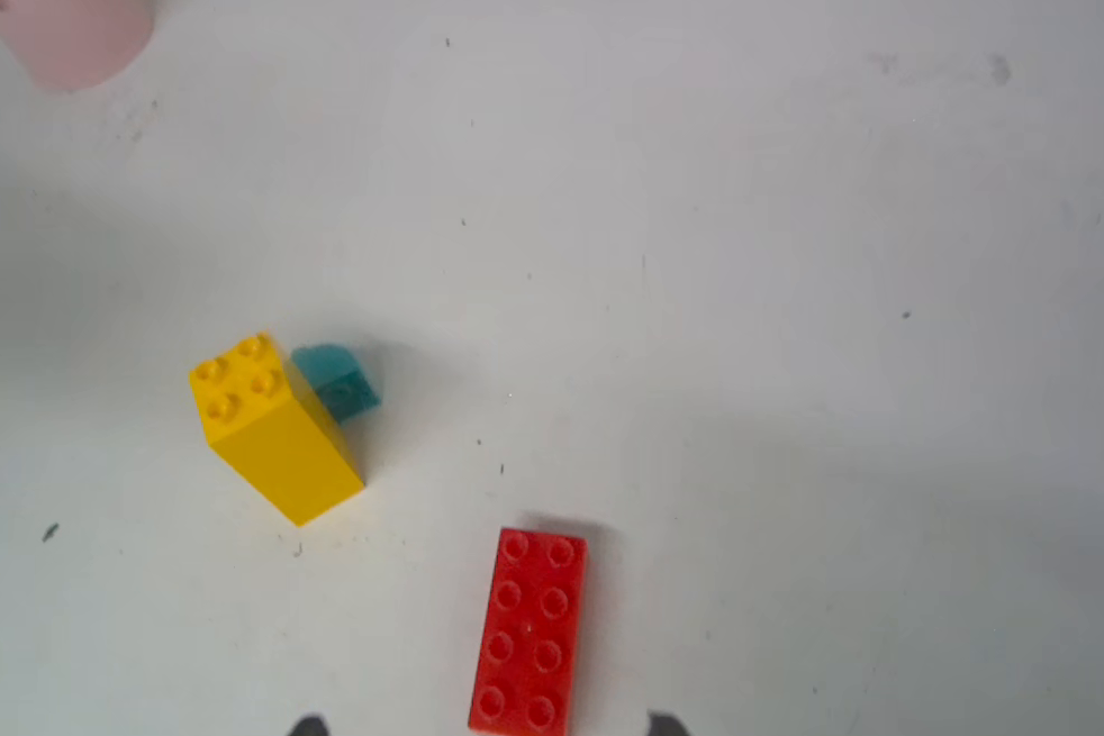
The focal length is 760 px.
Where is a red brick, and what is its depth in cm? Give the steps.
Position in the image: (527, 636)
Edge pixels: (483, 633), (578, 644)
Apparent size = √((578 - 483)² + (644 - 633)²) = 96 px
Physical size ≈ 3.3 cm
Depth = focal length · physical size / apparent size = 760 · 3.3 / 96 = 26.1 cm
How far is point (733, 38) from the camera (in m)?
0.431
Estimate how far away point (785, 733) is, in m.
0.249
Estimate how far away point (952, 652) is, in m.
0.252
